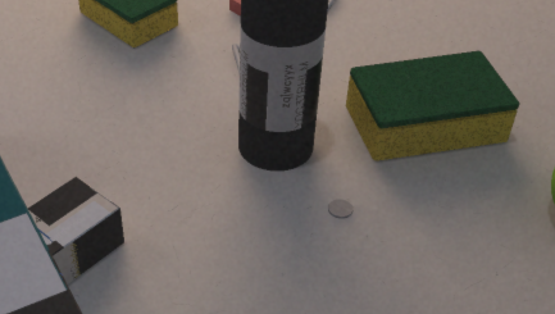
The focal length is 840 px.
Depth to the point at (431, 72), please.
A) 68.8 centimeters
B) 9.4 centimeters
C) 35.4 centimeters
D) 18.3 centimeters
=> A
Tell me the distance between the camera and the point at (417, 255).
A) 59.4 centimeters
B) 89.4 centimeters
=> A
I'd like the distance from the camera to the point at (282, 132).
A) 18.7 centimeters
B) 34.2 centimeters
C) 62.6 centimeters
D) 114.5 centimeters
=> C
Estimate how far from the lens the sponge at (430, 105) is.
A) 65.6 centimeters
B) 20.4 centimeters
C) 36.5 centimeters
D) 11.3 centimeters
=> A
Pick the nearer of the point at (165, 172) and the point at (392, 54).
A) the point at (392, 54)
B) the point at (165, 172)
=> B
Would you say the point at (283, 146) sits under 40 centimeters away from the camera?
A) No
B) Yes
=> A
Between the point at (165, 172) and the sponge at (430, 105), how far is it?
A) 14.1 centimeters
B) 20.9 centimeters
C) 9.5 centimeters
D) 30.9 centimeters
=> B
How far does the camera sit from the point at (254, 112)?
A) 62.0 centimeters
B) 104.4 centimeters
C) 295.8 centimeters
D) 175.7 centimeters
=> A
